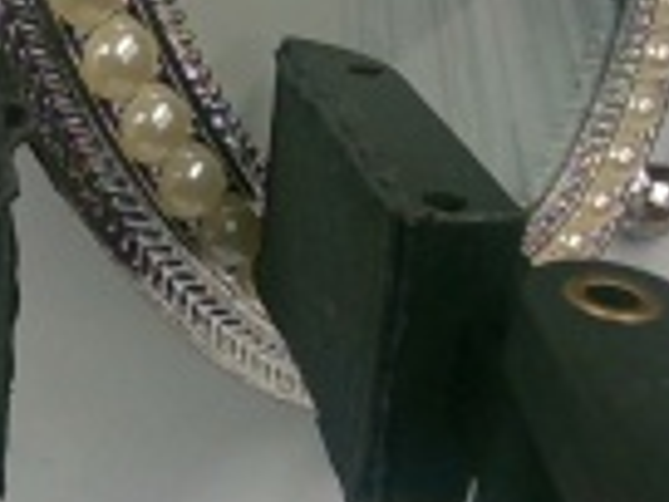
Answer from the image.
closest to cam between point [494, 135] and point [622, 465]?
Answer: Point [622, 465] is the nearer one.
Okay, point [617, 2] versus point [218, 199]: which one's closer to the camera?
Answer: Should be point [218, 199].
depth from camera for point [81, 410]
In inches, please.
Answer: 6.5 in, roughly.
